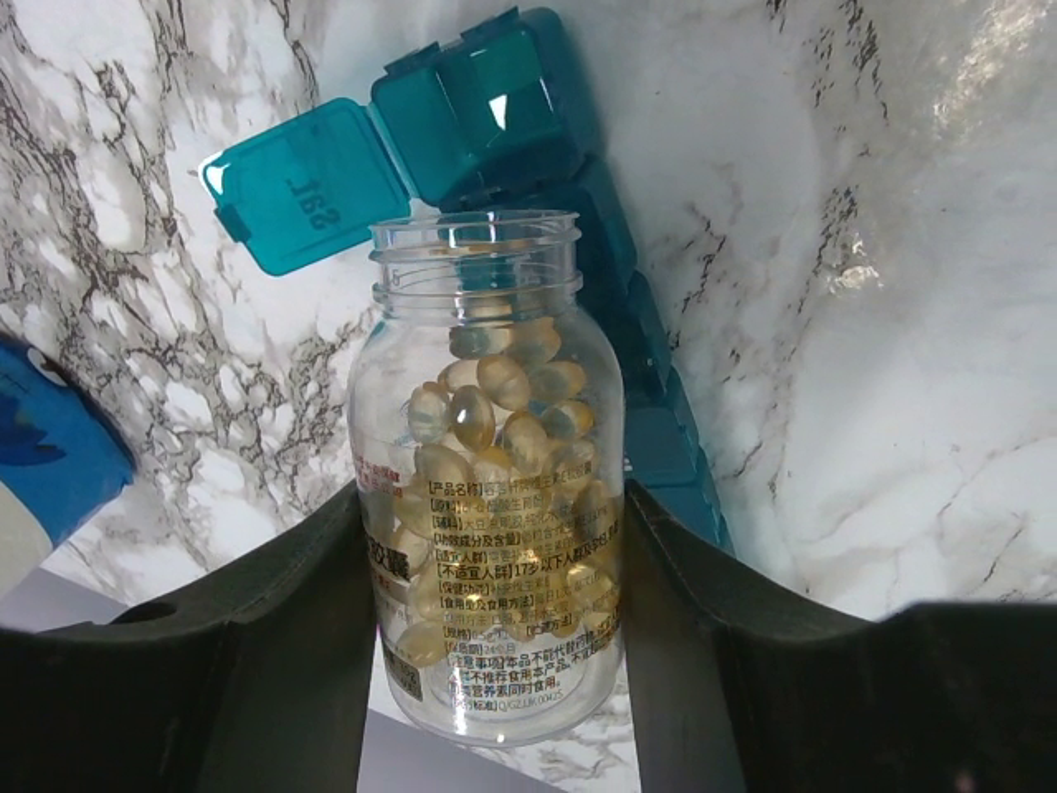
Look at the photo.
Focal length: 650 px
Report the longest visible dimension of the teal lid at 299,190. Best guess, 0.038 m.
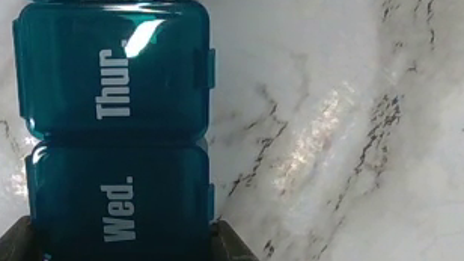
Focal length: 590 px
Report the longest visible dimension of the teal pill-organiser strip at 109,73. Best guess, 0.040 m.
